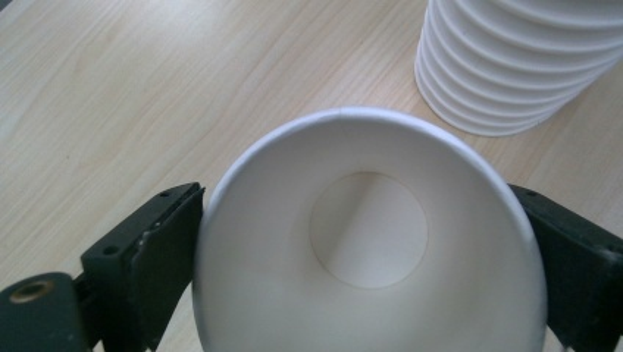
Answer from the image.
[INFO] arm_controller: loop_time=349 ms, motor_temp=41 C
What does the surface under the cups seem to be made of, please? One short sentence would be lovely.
It seems to be made of light-coloured wood or a wood-effect laminate.
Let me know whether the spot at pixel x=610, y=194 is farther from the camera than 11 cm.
Yes.
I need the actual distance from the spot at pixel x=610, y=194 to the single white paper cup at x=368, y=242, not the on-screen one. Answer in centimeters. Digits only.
14.1
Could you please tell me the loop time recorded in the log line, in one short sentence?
The recorded loop time is 349 ms.
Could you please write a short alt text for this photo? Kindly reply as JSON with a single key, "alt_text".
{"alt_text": "A white cup between black gripper fingers, with a stack of white cups nearby on a light wood-grain surface."}
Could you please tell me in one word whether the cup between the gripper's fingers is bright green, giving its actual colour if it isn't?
White
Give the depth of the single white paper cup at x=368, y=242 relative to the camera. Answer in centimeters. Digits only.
12.4
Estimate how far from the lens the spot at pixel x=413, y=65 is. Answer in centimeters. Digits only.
20.3
